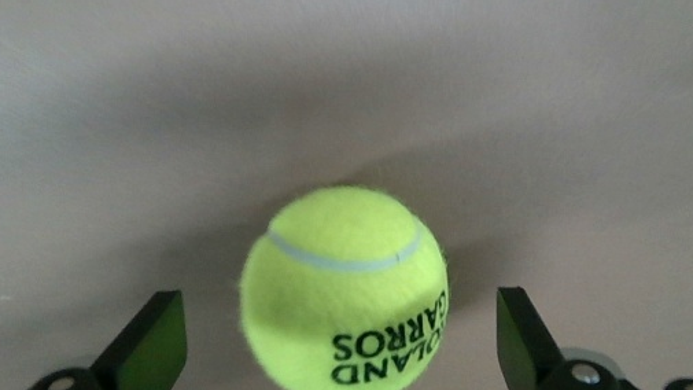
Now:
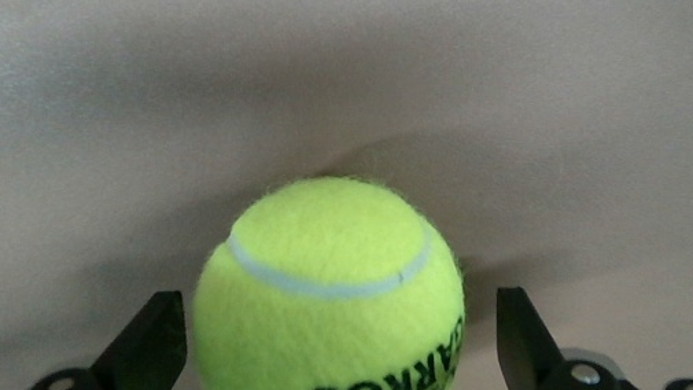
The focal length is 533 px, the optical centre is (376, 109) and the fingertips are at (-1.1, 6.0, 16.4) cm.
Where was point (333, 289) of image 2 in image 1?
[349, 265]
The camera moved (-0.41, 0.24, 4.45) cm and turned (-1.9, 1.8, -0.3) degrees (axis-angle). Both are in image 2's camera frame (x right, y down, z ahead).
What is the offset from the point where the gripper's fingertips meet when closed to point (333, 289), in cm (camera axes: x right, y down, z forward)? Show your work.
In image 1: (349, 265)
Lens distortion: small
With the camera's turn undone = (349, 265) rotated by (1.9, -1.8, 0.3) degrees = (332, 246)
Parallax in y = 246 - 289 = -43 px
Pixels from centre = 246 - 109 = 137 px
Depth = (focal length * move down - pixels from centre * move ahead) / parallax = (533 * 0.24 - 137 * 4.45) / (-43) = (127.92 - 609.65) / (-43) = -481.73 / (-43) = 11.2 cm
Right of the camera = (x - centre x) * depth / focal length = (333 - 376) * 11.2 / 533 = -0.9 cm
Down from the camera = (y - centre y) * depth / focal length = (289 - 109) * 11.2 / 533 = 3.8 cm
Offset = (right, down, depth) - fingertips = (-0.9, 3.8, 11.2) - (-1.1, 6.0, 16.4) = (0.2, -2.2, -5.2) cm
Between the fingers? no
